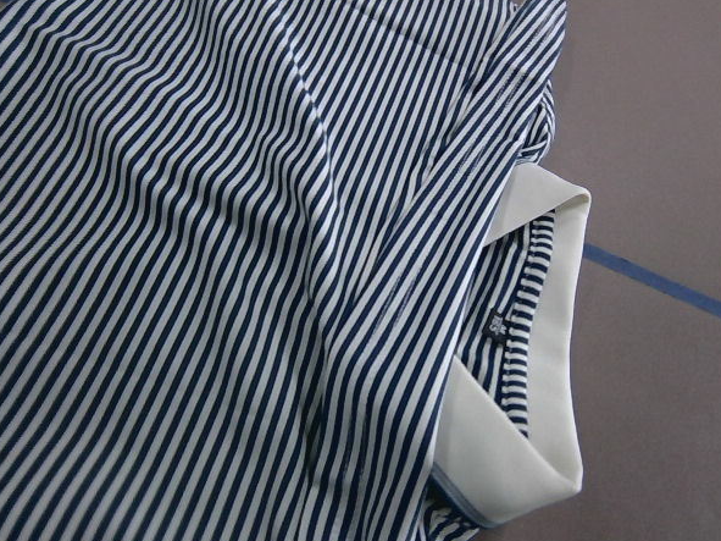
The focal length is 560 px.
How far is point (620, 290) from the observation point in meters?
0.302

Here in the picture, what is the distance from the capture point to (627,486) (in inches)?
10.02

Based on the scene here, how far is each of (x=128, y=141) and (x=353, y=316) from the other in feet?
0.448

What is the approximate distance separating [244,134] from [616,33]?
28.4 centimetres

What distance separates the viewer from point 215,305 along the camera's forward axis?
0.244m

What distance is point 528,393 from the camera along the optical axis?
25.0 centimetres

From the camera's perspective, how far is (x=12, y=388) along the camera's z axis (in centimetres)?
21.6

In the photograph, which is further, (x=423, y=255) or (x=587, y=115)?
(x=587, y=115)

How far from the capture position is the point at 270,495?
217 mm

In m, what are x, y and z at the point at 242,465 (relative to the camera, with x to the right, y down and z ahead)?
(-0.046, 0.076, 0.220)

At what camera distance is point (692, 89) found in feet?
1.280

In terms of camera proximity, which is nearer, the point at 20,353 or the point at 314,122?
the point at 20,353

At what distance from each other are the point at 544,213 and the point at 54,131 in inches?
9.64

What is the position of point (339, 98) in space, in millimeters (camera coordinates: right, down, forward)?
(-11, -95, 313)

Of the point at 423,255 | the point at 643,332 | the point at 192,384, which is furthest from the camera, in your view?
the point at 643,332

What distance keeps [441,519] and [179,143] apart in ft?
0.680

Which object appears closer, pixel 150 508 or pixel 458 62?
pixel 150 508

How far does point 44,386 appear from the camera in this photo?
0.219 meters

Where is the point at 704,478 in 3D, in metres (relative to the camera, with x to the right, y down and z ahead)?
(0.163, 0.099, 0.264)

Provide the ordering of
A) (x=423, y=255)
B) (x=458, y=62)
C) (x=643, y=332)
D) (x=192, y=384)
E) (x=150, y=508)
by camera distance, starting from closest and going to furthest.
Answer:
(x=150, y=508) < (x=192, y=384) < (x=423, y=255) < (x=643, y=332) < (x=458, y=62)

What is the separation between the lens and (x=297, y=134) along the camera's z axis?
11.07 inches

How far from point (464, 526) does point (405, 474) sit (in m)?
0.038

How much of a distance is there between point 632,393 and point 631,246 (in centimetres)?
8.7
